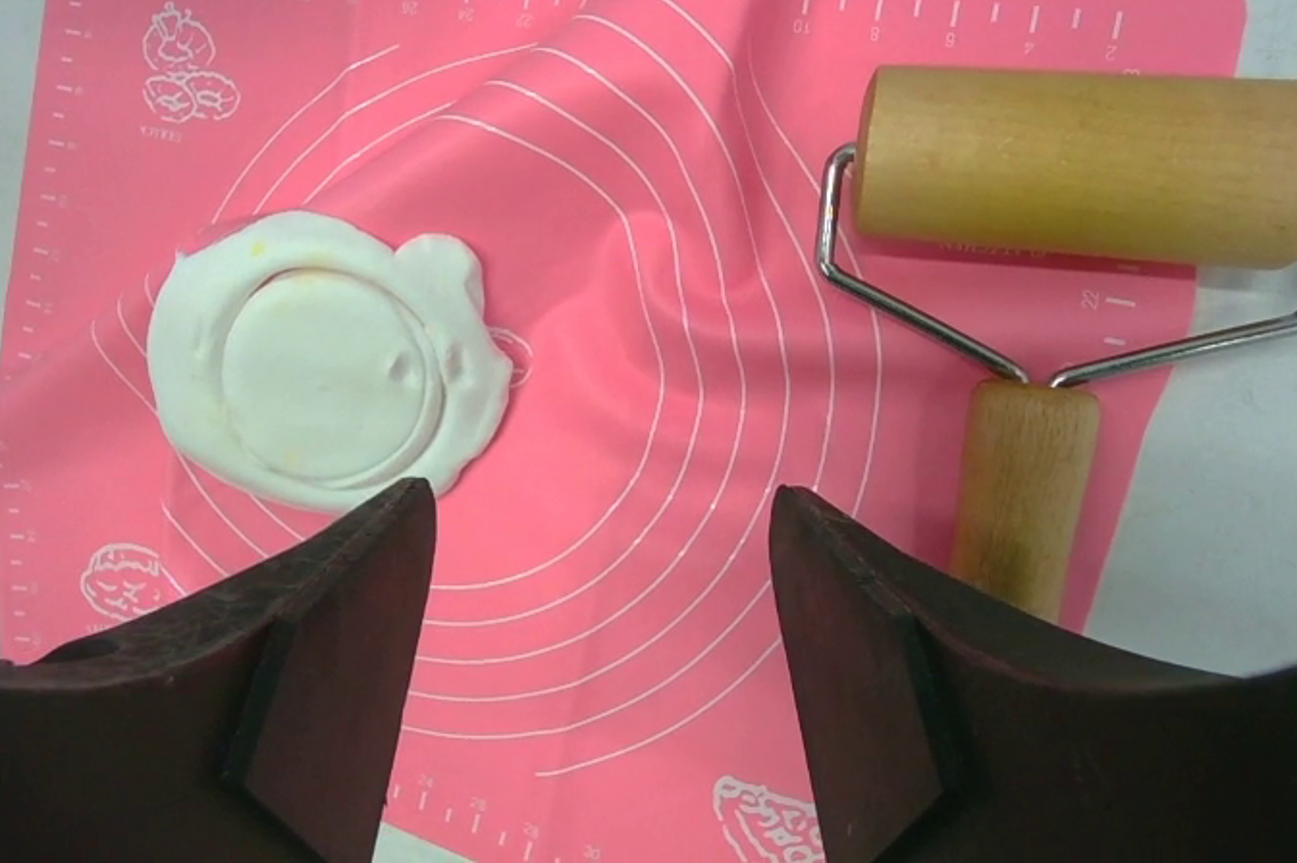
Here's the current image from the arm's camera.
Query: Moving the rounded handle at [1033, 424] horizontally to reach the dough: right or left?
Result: Left.
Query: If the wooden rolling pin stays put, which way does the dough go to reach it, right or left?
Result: Right.
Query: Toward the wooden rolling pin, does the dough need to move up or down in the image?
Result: Up.
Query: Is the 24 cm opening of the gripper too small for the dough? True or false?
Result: False.
